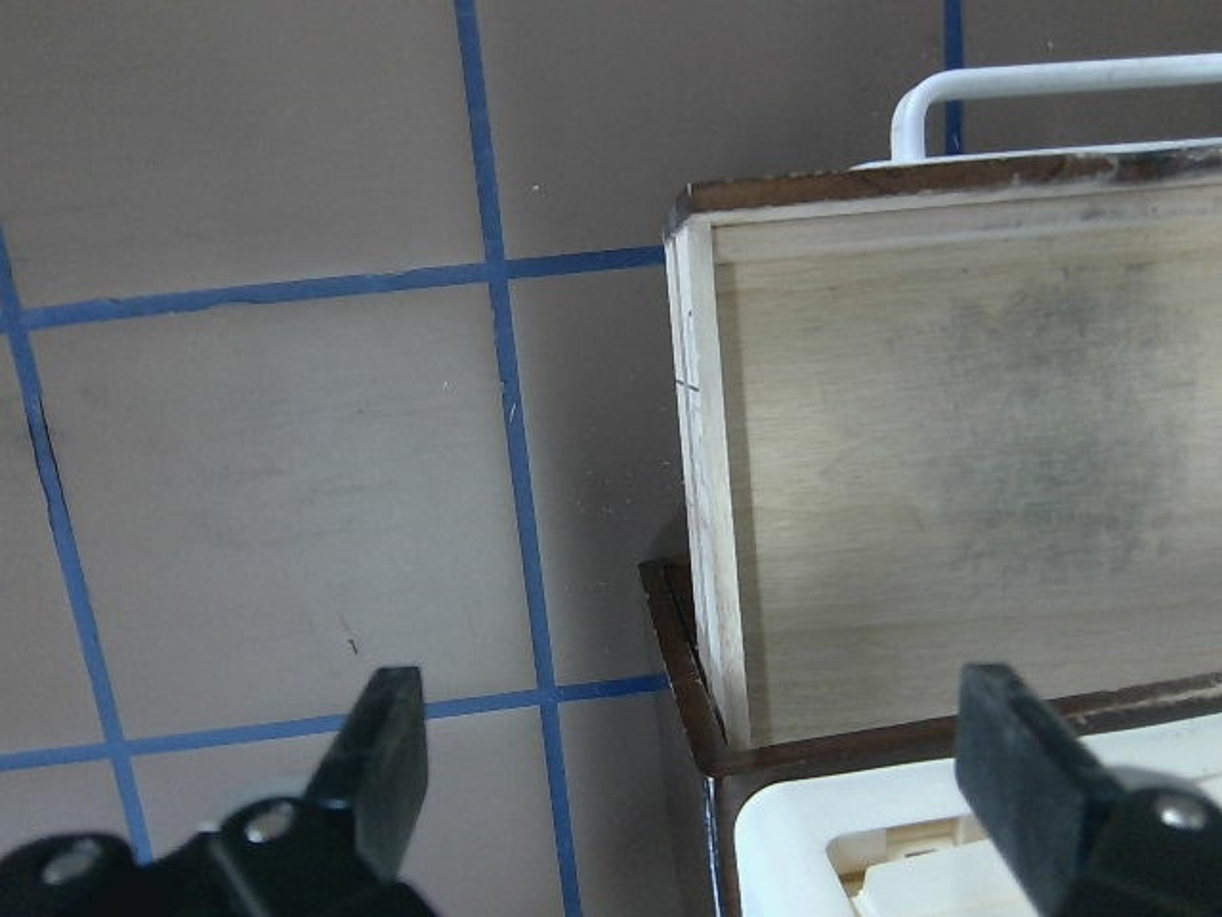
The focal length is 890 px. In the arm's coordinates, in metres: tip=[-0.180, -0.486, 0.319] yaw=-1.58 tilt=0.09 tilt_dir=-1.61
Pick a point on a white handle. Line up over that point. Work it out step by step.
White handle: pixel (1190, 67)
Where the gripper would land: (604, 404)
Offset right in the image ≈ 0.205 m
Offset up in the image ≈ 0.139 m
Image right, in the arm's axes = (cos(yaw), sin(yaw)) = (cos(-1.58), sin(-1.58)) = (-0.009, -1.000)
Image up, in the arm's axes = (-sin(yaw), cos(yaw)) = (1.000, -0.009)
Move = offset right × image right + offset up × image up = 0.205 × (-0.009, -1.000) + 0.139 × (1.000, -0.009) = (0.137, -0.206) m
Target = tip + move = (-0.180, -0.486) + (0.137, -0.206) = (-0.043, -0.692) m
Length of the move = √(0.137² + (-0.206)²) = 0.247 m
Already lined up (within 0.02 m)? 0.247 ≥ 0.02, so no
